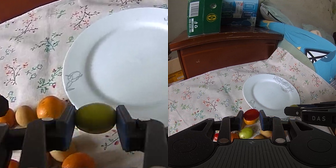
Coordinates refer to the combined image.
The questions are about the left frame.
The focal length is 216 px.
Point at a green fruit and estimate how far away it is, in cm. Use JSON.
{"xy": [96, 118], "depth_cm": 13.3}
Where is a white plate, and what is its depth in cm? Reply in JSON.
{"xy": [140, 61], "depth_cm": 28.0}
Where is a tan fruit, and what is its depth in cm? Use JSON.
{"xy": [24, 115], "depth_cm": 25.1}
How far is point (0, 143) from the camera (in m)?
0.072
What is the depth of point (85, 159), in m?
0.191
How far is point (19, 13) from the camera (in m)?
0.442
